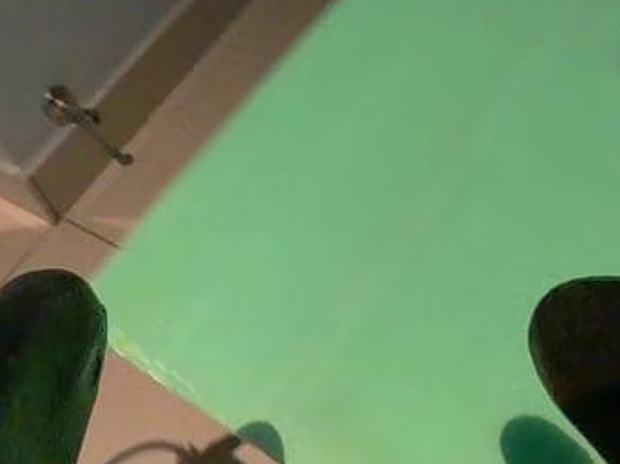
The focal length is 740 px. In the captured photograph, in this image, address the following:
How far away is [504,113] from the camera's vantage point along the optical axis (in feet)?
0.88

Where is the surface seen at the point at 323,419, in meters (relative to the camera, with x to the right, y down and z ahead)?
(0.003, 0.055, 0.210)

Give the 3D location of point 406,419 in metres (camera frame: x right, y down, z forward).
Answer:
(0.027, 0.054, 0.207)

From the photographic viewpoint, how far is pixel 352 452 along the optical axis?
20.4 cm

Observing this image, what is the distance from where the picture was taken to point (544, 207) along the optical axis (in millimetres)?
240

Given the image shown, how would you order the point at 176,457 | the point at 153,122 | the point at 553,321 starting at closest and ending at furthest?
the point at 553,321
the point at 176,457
the point at 153,122

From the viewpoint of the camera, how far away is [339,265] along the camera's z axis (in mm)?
242

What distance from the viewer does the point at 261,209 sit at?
0.26 meters

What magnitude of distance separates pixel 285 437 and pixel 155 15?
0.85m

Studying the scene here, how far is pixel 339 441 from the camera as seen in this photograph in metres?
0.21

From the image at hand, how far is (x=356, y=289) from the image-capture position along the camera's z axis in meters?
0.24

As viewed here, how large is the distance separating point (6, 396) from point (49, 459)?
11 millimetres

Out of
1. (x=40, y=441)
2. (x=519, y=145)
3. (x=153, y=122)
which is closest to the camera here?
(x=40, y=441)

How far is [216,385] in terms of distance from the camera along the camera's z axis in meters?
0.22

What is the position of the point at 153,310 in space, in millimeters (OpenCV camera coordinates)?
(-53, 26, 238)

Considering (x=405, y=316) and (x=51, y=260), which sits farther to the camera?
(x=51, y=260)

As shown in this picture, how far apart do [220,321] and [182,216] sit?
46mm

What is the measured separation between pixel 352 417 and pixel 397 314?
0.04 meters

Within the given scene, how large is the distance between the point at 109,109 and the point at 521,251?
821 millimetres

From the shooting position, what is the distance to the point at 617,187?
0.783 feet

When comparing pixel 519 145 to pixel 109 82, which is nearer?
pixel 519 145

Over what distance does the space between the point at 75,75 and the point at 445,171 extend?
29.41 inches

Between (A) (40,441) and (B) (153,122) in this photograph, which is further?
(B) (153,122)
